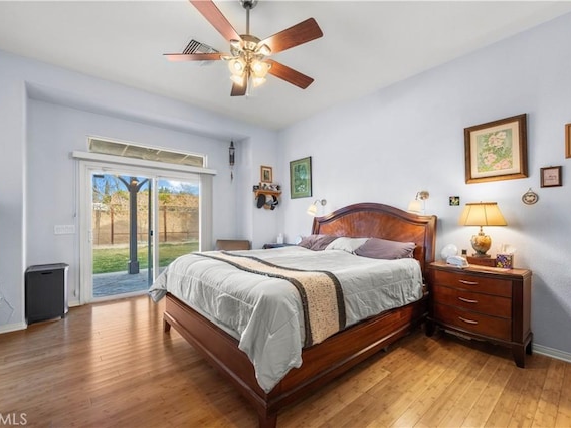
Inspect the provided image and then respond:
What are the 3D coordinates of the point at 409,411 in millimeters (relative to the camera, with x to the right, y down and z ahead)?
(824, 1305, 1742)

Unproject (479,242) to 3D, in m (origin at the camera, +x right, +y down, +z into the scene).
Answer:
(1.98, 0.29, 2.66)

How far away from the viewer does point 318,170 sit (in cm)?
472

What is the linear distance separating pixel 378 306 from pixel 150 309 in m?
3.15

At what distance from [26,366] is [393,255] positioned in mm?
3586

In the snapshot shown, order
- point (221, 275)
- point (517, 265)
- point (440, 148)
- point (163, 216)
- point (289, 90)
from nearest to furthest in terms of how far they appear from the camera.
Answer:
point (221, 275), point (517, 265), point (440, 148), point (289, 90), point (163, 216)

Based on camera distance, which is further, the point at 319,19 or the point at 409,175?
the point at 409,175

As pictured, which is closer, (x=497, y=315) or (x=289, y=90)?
(x=497, y=315)

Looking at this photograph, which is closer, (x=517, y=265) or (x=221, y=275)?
(x=221, y=275)

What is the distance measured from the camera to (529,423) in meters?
1.60

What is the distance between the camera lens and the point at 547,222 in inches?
94.7

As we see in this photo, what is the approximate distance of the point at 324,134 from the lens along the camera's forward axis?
4.62 meters

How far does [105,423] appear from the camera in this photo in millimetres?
1704

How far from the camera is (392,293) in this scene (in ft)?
8.04

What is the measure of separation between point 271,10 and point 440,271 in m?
2.96

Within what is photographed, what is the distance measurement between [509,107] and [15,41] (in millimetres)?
5149

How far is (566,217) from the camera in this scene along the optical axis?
230cm

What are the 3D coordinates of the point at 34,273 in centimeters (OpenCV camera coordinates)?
(-299, 72, 332)

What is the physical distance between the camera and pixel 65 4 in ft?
7.86

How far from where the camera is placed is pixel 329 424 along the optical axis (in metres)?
1.64

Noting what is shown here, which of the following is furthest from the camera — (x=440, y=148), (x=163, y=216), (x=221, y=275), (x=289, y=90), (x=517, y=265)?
(x=163, y=216)

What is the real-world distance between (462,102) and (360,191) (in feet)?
5.44

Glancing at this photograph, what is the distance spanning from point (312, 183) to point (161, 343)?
3.28m
